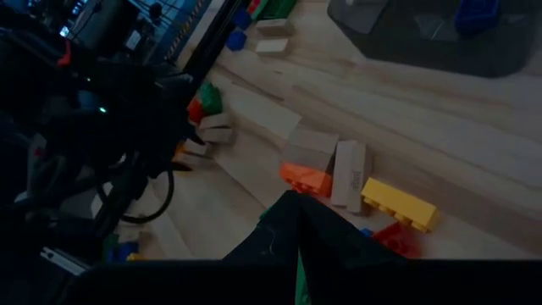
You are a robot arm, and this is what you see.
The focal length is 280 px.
Suppose the tan wooden block at <277, 28> is pushed on its left side, camera view. Does it slide toward the yellow brick at <417, 210>? Yes
In a frame centered on the yellow brick at <417, 210> with image x pointing right, is the x coordinate of the tan wooden block at <277, 28> negative or positive? Negative
To make 'the yellow brick at <417, 210> is ___ the camera than the tan wooden block at <277, 28>' true, which would you put in the blank, farther from or closer to? Closer to
